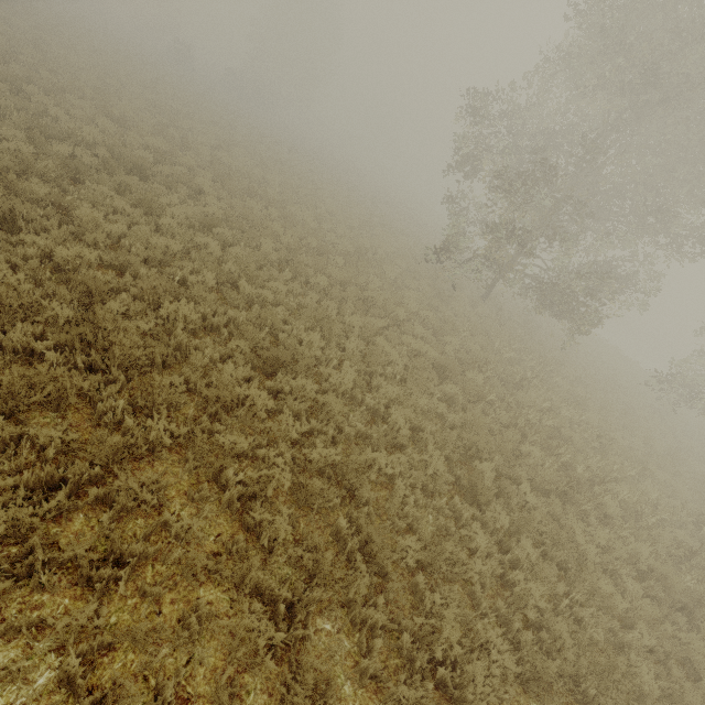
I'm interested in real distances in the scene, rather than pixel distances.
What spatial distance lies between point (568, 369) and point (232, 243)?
1582cm

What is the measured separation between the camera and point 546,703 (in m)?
4.10

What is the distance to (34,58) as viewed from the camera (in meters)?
14.0

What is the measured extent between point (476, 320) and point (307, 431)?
12.5m

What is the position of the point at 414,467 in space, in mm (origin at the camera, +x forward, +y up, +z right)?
(6418, -2096, 1133)

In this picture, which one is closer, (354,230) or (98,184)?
(98,184)

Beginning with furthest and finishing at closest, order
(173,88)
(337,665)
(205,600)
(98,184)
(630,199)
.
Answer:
(173,88) > (630,199) > (98,184) > (337,665) > (205,600)

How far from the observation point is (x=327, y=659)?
3.77 metres

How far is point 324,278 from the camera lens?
10.4 metres

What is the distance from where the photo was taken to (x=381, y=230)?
2027cm

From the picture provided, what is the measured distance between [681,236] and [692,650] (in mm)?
14825

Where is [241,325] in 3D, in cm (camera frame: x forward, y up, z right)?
(682, 52, -214)

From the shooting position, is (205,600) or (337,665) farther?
(337,665)

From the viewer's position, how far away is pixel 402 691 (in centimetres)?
351

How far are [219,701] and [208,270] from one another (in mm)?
7229

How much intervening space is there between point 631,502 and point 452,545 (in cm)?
635

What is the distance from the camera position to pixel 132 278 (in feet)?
21.7

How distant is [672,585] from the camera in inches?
277

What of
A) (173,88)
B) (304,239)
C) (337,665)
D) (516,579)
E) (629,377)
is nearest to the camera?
(337,665)

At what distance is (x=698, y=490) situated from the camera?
502 inches

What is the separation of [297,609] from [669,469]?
46.7 ft
